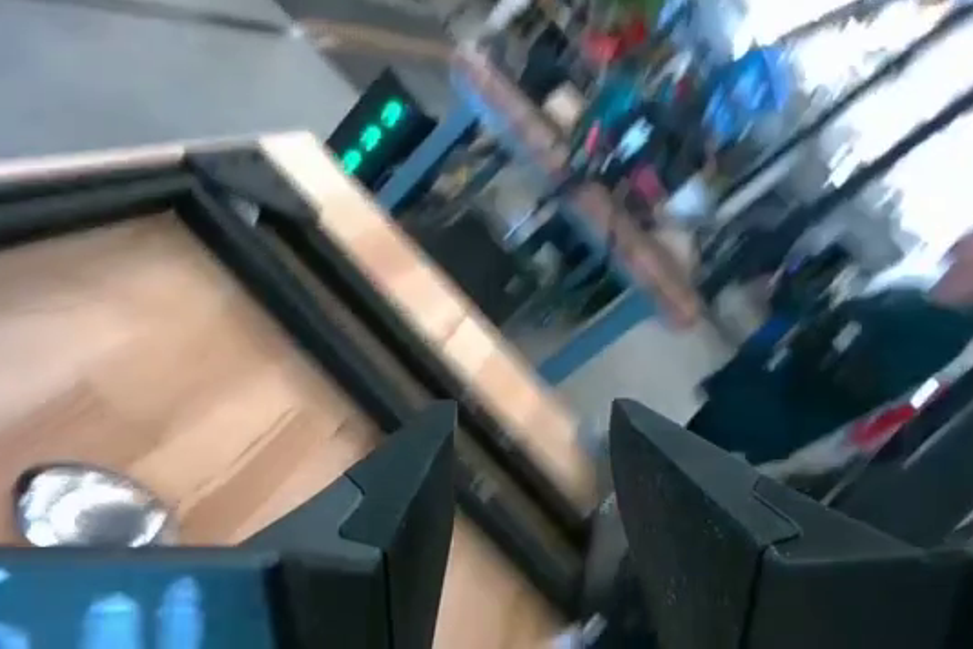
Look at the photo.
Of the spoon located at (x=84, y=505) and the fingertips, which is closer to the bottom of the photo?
the spoon located at (x=84, y=505)
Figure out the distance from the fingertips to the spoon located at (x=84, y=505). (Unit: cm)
17.2 cm
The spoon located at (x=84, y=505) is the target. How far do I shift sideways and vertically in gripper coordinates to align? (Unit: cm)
14.4 cm to the left; 6.7 cm down
